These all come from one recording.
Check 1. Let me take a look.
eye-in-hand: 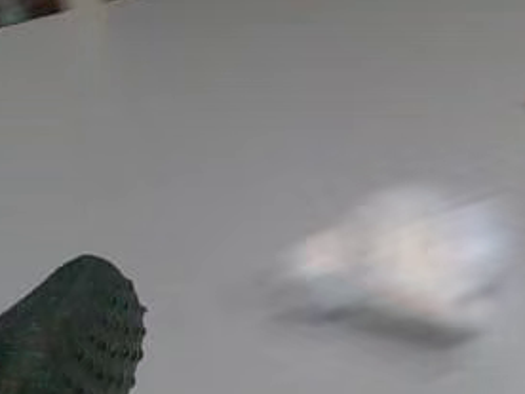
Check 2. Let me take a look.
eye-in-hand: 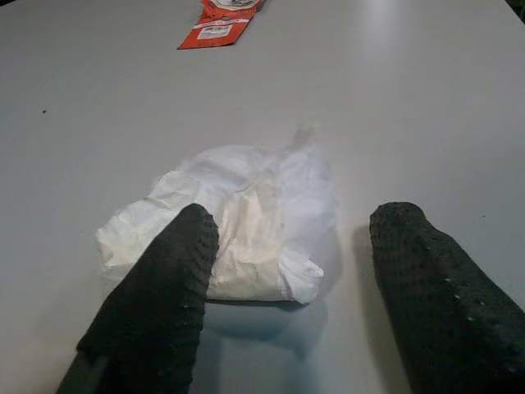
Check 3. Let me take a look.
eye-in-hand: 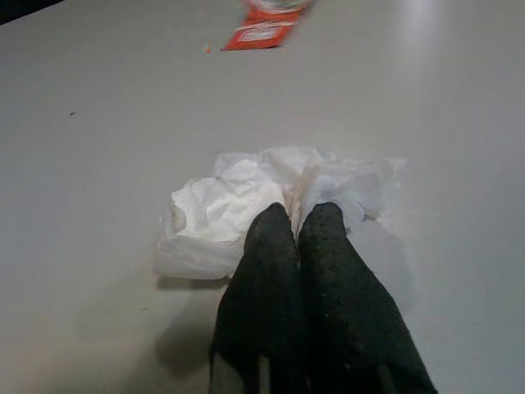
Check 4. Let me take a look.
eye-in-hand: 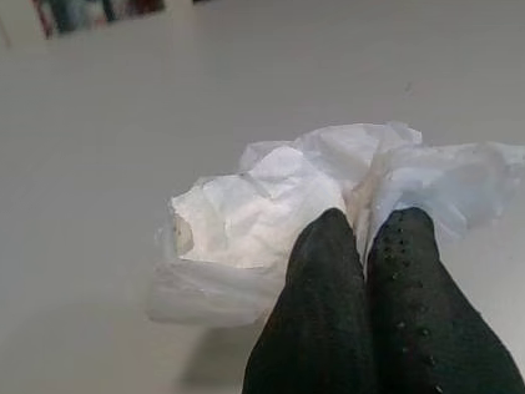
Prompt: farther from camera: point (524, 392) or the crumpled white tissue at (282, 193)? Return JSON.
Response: {"estimate": "crumpled white tissue at (282, 193)"}

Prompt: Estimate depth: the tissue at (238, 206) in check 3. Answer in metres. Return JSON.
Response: {"estimate_m": 0.114}

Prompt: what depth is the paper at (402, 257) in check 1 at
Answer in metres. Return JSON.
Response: {"estimate_m": 0.240}

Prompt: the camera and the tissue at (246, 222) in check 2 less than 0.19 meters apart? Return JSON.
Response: {"estimate": true}

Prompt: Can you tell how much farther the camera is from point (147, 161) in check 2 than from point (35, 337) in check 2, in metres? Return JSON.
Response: {"estimate_m": 0.055}

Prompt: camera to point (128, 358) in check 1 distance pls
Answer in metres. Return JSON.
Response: {"estimate_m": 0.099}

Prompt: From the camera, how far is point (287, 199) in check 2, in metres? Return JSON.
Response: {"estimate_m": 0.111}

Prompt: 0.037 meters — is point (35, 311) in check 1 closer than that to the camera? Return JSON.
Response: {"estimate": false}

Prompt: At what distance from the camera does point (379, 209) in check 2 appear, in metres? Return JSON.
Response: {"estimate_m": 0.103}

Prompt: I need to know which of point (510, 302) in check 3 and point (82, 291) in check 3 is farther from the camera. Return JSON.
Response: {"estimate": "point (82, 291) in check 3"}

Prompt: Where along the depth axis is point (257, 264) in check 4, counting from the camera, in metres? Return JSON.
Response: {"estimate_m": 0.112}

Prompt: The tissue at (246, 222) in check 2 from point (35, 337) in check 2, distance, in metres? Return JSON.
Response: {"estimate_m": 0.079}

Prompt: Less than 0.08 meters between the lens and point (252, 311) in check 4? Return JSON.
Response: {"estimate": false}

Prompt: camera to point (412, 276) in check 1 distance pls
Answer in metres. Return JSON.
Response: {"estimate_m": 0.236}

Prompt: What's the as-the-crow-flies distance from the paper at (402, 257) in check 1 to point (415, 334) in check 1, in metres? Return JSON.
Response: {"estimate_m": 0.026}

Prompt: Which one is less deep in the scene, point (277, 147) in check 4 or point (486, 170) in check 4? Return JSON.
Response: {"estimate": "point (486, 170) in check 4"}

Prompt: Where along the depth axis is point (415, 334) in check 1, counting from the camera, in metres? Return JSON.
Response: {"estimate_m": 0.244}

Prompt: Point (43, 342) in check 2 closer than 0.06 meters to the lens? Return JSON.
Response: {"estimate": false}

